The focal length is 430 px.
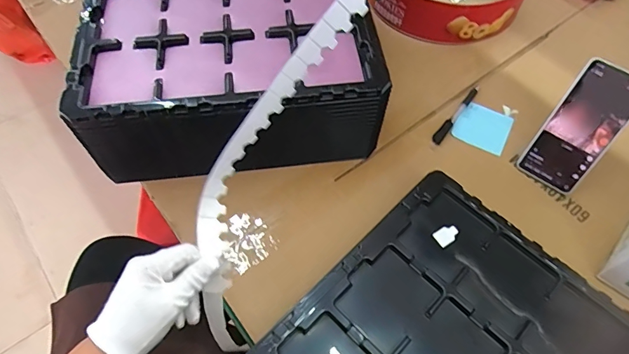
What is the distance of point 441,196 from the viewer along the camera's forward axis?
1.720 feet

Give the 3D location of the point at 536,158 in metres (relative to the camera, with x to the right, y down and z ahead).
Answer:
(0.303, -0.025, 0.582)

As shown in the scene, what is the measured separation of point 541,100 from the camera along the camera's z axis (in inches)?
26.60

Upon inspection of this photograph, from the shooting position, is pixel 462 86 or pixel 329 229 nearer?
pixel 329 229

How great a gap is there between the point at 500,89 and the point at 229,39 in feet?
1.412

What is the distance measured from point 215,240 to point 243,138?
10.3 cm

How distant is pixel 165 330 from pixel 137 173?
253mm

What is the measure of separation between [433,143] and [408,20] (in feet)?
0.754

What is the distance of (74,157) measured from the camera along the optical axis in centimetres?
145.1

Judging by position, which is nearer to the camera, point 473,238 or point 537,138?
point 473,238

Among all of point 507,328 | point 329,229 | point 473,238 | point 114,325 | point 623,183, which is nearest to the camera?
point 114,325

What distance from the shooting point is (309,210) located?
57.1 cm

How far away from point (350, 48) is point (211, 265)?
0.320 metres

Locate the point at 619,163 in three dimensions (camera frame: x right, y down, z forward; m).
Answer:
(0.461, -0.021, 0.646)

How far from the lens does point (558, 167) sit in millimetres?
570

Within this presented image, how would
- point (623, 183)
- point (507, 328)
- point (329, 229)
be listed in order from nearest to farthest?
1. point (507, 328)
2. point (329, 229)
3. point (623, 183)

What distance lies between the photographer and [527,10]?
0.771m

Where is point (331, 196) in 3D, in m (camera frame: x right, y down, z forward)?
(0.023, 0.026, 0.581)

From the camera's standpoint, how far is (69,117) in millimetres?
466

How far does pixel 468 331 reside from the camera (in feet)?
1.482

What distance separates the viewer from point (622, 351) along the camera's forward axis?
1.422ft

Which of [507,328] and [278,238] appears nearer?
[507,328]

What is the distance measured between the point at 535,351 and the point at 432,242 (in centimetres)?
15.0
